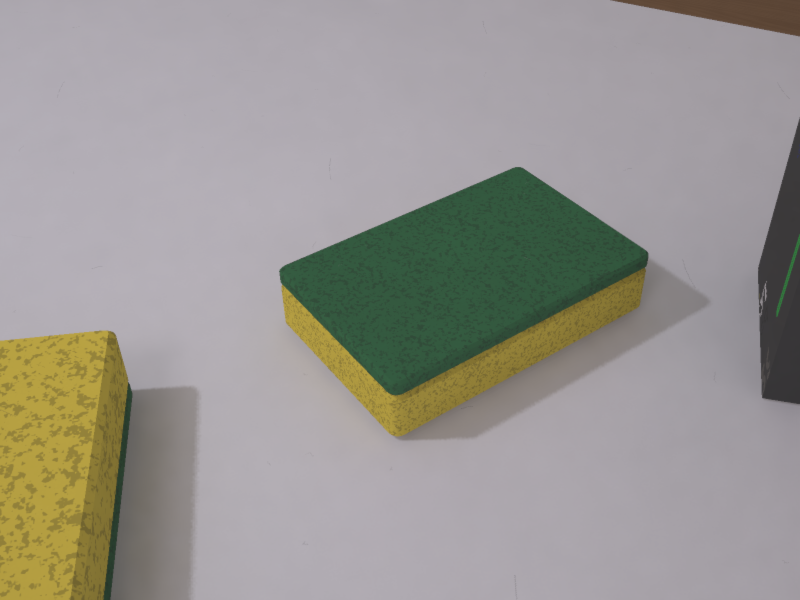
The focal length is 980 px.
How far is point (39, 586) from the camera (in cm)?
23.9
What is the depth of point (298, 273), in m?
0.335
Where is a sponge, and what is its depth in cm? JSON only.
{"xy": [460, 295], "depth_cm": 32.5}
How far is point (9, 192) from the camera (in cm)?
42.3
